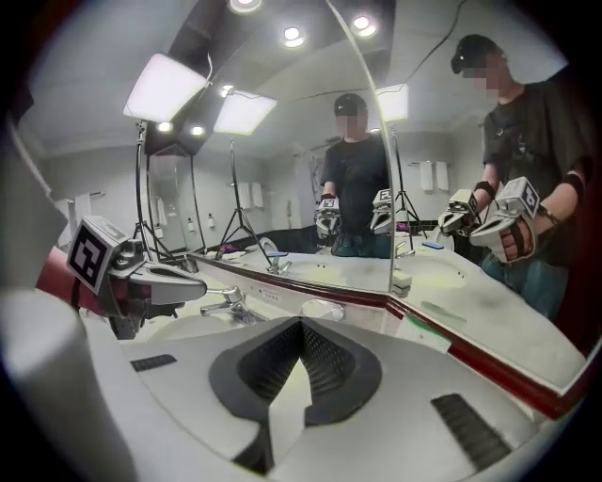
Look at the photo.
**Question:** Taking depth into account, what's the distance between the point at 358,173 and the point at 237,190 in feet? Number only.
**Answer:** 2.8

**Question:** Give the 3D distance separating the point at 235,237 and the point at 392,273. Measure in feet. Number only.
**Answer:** 6.3

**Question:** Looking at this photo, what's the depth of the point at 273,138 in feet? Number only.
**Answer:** 5.7

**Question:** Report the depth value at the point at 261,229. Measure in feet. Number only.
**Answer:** 7.1

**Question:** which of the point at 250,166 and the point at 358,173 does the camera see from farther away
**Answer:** point at 250,166

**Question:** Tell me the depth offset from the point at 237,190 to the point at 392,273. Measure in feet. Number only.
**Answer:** -2.4

